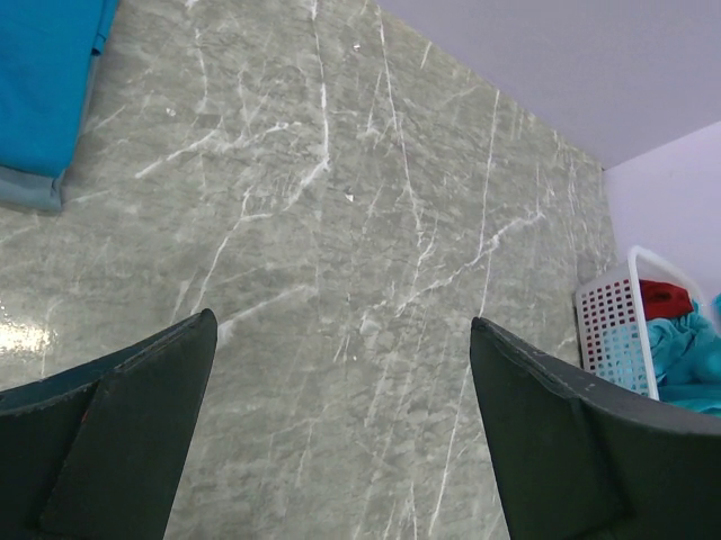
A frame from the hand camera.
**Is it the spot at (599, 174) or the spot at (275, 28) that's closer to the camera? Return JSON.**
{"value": "spot at (275, 28)"}

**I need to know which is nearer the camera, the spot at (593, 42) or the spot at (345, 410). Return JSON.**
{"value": "spot at (345, 410)"}

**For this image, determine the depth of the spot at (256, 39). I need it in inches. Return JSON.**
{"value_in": 16.6}

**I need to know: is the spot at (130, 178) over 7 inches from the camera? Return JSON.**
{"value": true}

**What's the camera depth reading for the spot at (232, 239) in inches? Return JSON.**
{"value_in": 14.0}

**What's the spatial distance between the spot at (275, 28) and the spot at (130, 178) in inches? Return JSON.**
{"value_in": 9.1}

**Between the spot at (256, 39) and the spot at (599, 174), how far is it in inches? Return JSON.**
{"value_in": 28.0}

